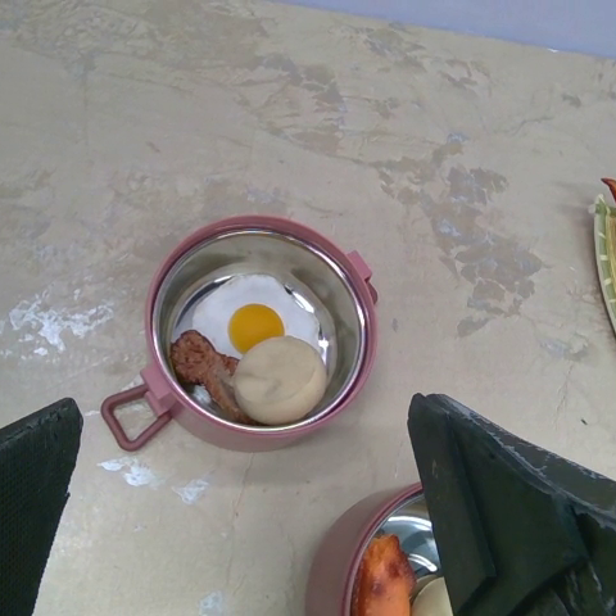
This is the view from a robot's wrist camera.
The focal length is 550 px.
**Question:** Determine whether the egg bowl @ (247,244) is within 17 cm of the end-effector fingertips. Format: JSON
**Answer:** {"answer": false}

